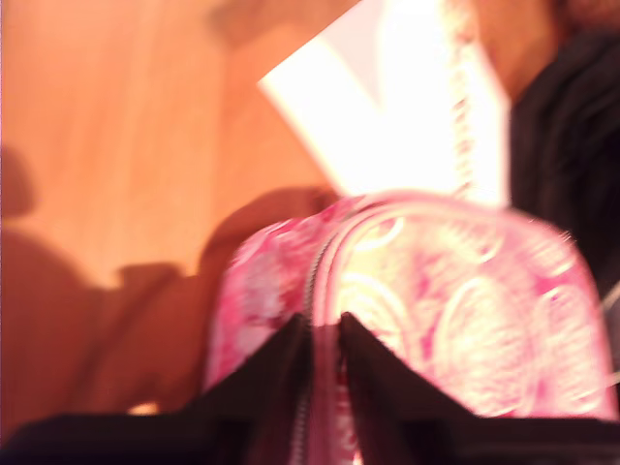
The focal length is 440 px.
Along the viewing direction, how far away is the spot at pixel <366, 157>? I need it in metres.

Somewhere near 0.263 m.

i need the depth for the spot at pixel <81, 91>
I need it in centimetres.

Depth: 16.8 cm.

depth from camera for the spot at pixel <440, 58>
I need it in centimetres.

The depth is 32.6 cm.

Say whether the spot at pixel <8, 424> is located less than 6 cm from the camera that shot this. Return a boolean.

false

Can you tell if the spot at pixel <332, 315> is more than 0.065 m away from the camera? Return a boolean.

true

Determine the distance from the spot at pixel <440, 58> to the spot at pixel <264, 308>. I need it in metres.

I get 0.261 m.

